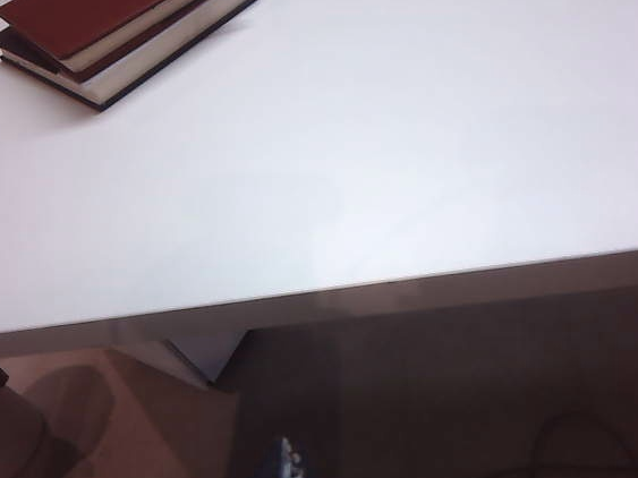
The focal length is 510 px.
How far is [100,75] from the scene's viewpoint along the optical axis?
1.303 feet

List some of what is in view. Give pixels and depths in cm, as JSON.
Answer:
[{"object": "red book", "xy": [101, 8], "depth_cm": 42.5}, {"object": "black book", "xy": [135, 69], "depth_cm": 41.4}]

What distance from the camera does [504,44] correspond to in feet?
1.01

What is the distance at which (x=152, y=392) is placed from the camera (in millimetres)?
1153

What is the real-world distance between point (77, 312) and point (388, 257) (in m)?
0.16

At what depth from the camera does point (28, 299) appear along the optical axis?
0.931 feet

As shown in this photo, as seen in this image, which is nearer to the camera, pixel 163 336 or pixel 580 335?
pixel 163 336

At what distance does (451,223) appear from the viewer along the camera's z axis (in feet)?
0.76

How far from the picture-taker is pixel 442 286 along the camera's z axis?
22.0 cm

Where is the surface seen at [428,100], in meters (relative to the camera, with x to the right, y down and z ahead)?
(0.063, -0.080, 0.295)

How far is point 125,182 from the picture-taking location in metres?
0.33

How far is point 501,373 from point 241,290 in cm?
82.7

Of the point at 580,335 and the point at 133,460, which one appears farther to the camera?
the point at 133,460

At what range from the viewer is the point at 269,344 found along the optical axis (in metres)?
1.14

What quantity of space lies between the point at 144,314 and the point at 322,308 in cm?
8.7

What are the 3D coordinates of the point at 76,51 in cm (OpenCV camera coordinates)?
(-17.6, -13.7, 38.2)

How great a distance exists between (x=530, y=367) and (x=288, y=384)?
0.47 m

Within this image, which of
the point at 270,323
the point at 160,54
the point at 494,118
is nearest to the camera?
the point at 270,323
